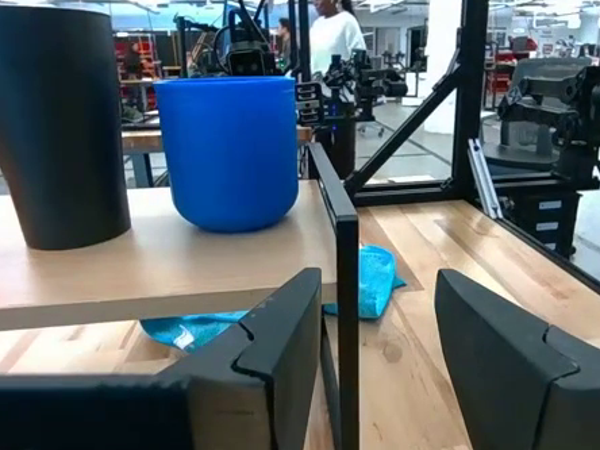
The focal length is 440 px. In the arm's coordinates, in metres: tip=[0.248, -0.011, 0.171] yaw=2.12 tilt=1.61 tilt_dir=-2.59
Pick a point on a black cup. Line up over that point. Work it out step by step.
Black cup: at (33, 50)
Spot straight below the gripper: below the image
Offset right in the image ~ -0.164 m
Offset up in the image ~ 0.129 m
Image right, in the arm's axes = (cos(yaw), sin(yaw)) = (cos(2.12), sin(2.12)) = (-0.522, 0.853)
Image up, in the arm's axes = (-sin(yaw), cos(yaw)) = (-0.853, -0.522)
Move = offset right * image right + offset up * image up = -0.164 * (-0.522, 0.853) + 0.129 * (-0.853, -0.522) = (-0.024, -0.207) m
New position = tip + move = (0.248, -0.011) + (-0.024, -0.207) = (0.224, -0.218) m
Distance to move = sqrt((-0.024)**2 + (-0.207)**2) = 0.208 m
Lined up before moving (within 0.02 m)? 0.208 >= 0.02, so no
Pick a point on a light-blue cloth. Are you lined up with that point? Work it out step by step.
Light-blue cloth: at (188, 331)
Spot straight below the gripper: below the image
Offset right in the image ~ -0.159 m
Offset up in the image ~ 0.246 m
Image right, in the arm's axes = (cos(yaw), sin(yaw)) = (cos(2.12), sin(2.12)) = (-0.522, 0.853)
Image up, in the arm's axes = (-sin(yaw), cos(yaw)) = (-0.853, -0.522)
Move = offset right * image right + offset up * image up = -0.159 * (-0.522, 0.853) + 0.246 * (-0.853, -0.522) = (-0.127, -0.264) m
New position = tip + move = (0.248, -0.011) + (-0.127, -0.264) = (0.121, -0.275) m
Distance to move = sqrt((-0.127)**2 + (-0.264)**2) = 0.293 m
Lined up (within 0.02 m)? 0.293 >= 0.02, so no
